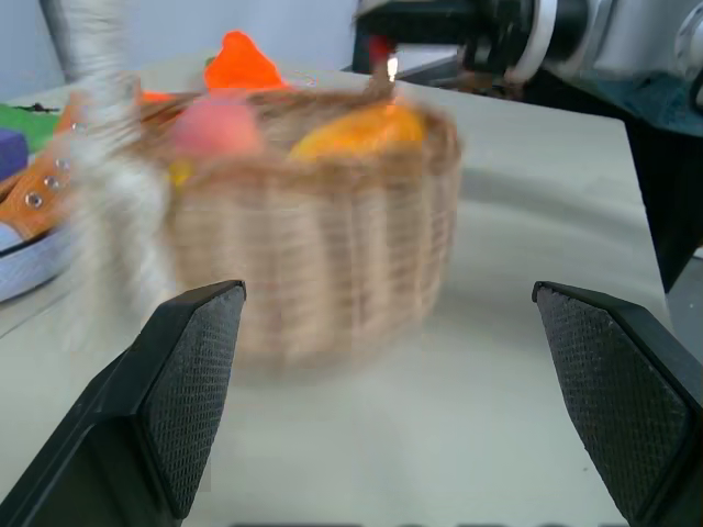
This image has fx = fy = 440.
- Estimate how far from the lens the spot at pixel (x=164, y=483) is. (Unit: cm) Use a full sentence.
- The range from the camera to the spot at pixel (x=164, y=483) is 6.3 cm.
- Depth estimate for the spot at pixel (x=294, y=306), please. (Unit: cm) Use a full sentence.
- The camera is separated from the spot at pixel (x=294, y=306) by 19.7 cm.
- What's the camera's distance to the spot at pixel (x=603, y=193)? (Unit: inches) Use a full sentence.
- Seen from the camera, the spot at pixel (x=603, y=193) lies at a depth of 18.4 in.
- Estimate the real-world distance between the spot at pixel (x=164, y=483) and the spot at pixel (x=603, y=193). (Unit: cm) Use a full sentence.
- The vector from the spot at pixel (x=164, y=483) to the spot at pixel (x=603, y=193) has a length of 51.7 cm.
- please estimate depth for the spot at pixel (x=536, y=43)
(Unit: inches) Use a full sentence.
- From the viewpoint of this photo, the spot at pixel (x=536, y=43) is 9.4 in away.
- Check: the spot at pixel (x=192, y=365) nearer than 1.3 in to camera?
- Nope.
